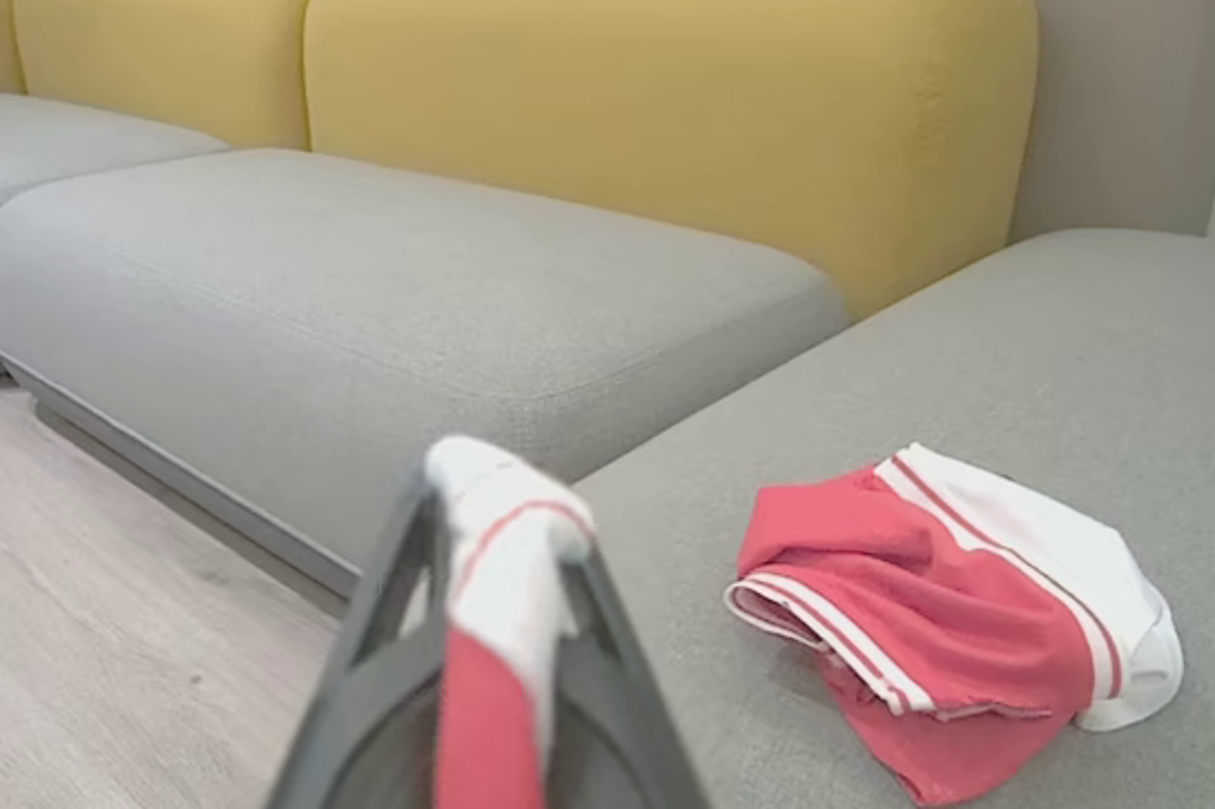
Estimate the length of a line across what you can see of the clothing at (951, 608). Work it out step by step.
Actual size ≈ 13.6 cm
Opposite edges: (844, 712), (1061, 503)
Size in the image = √((1061 − 844)² + (712 − 503)²) = 301 px
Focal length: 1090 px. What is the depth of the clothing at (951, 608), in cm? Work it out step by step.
Depth = focal length × actual size ÷ size in the image = 1090 × 13.6 ÷ 301 = 49.2 cm
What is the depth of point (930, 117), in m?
1.21
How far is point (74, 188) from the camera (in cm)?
160.5
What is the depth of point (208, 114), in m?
2.21
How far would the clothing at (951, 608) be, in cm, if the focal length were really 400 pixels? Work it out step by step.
Depth = focal length × actual size ÷ size in the image = 400 × 13.6 ÷ 301 = 18.1 cm
